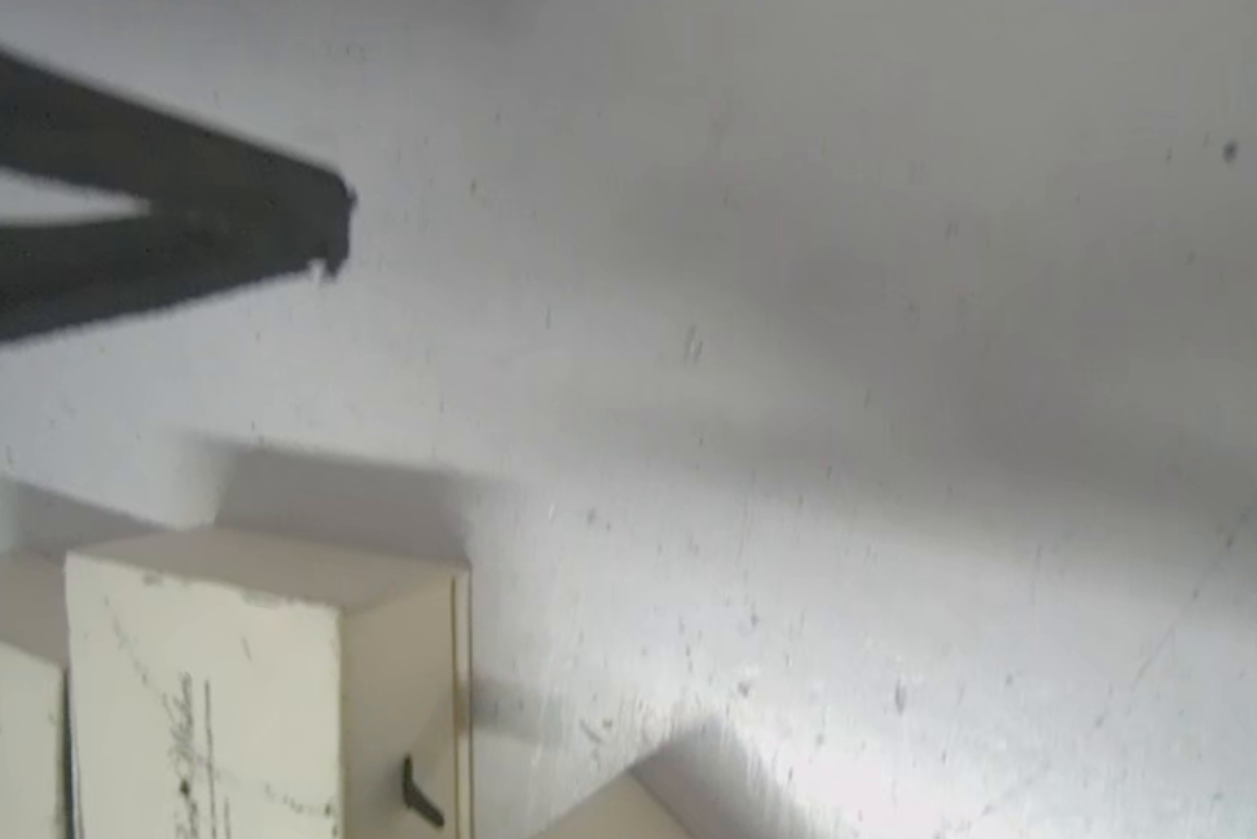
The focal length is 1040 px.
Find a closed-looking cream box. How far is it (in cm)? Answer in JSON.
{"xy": [269, 660], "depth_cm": 18.8}
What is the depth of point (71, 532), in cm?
25.5
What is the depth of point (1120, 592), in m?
0.16
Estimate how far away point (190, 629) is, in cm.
19.5
